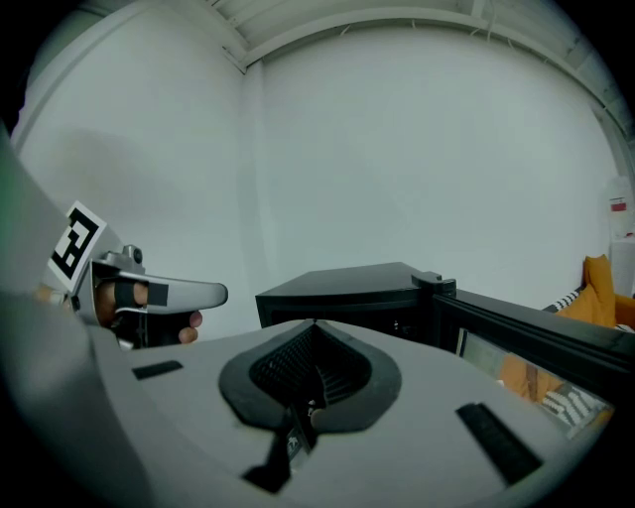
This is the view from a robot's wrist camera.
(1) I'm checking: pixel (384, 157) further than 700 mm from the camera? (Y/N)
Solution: N
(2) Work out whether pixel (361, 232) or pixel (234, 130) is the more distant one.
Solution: pixel (234, 130)
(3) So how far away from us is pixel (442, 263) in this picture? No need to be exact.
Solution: about 472 mm
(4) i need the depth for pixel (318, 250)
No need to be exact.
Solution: about 631 mm
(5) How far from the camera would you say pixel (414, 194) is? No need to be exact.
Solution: about 496 mm
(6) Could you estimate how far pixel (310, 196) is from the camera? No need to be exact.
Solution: about 631 mm
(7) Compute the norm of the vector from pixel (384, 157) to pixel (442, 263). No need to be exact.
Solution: about 475 mm
